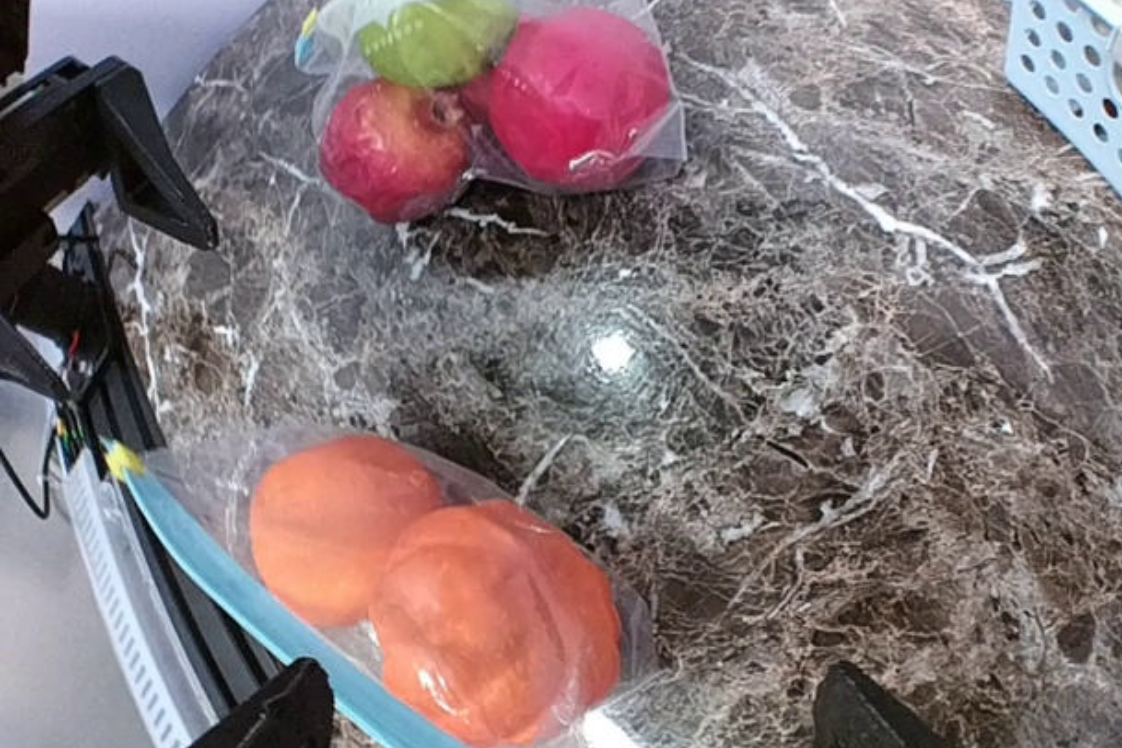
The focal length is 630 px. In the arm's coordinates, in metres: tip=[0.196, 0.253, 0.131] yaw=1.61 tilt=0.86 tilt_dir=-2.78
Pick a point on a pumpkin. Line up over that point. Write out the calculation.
Pumpkin: pixel (492, 616)
Where the gripper would land: (701, 650)
Error right in the picture ≈ -0.042 m
Error up in the picture ≈ 0.014 m
Picture right, in the arm's axes = (cos(yaw), sin(yaw)) = (cos(1.61), sin(1.61)) = (-0.039, 0.999)
Picture up, in the arm's axes = (-sin(yaw), cos(yaw)) = (-0.999, -0.039)
Move = error right × picture right + error up × picture up = -0.042 × (-0.039, 0.999) + 0.014 × (-0.999, -0.039) = (-0.012, -0.043) m
Goal = tip + move = (0.196, 0.253) + (-0.012, -0.043) = (0.184, 0.210) m
Distance to move = √((-0.012)² + (-0.043)²) = 0.045 m
Already lined up (within 0.02 m)? 0.045 ≥ 0.02, so no
